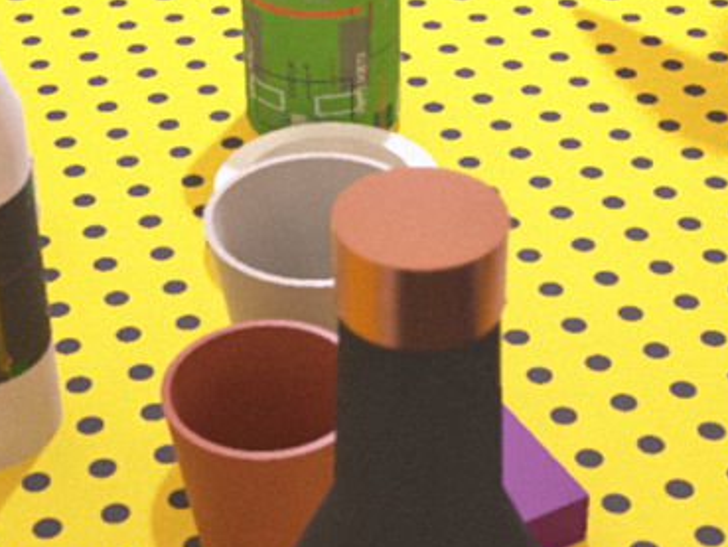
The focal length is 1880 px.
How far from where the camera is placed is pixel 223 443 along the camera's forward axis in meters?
0.67

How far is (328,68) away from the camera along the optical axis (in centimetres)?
84.1

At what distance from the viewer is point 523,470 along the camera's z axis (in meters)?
0.67

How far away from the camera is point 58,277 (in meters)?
0.80

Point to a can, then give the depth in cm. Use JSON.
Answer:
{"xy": [320, 4], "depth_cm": 82.1}

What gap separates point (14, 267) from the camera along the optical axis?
0.66 metres

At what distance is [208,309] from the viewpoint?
783 mm

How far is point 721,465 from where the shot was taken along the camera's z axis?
2.316ft

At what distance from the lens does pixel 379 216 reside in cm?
31.7
